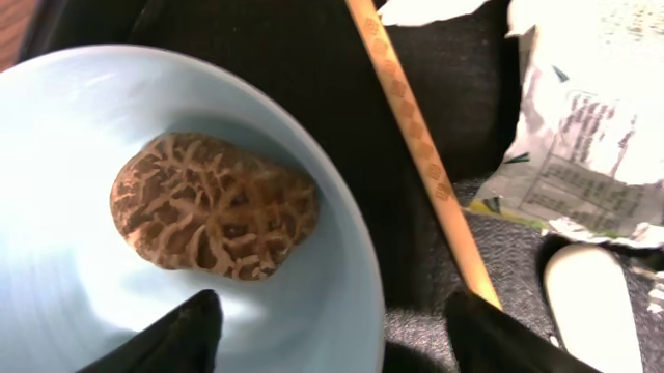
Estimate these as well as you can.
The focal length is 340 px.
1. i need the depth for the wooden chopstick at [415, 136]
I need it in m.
0.110 meters.
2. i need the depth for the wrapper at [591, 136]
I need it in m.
0.083 meters.
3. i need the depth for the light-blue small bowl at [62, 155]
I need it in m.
0.097 meters.
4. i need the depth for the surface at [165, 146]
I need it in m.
0.100 meters.
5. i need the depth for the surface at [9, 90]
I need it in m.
0.079 meters.
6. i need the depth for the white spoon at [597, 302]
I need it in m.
0.104 meters.
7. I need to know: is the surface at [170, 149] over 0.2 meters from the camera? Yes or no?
No.
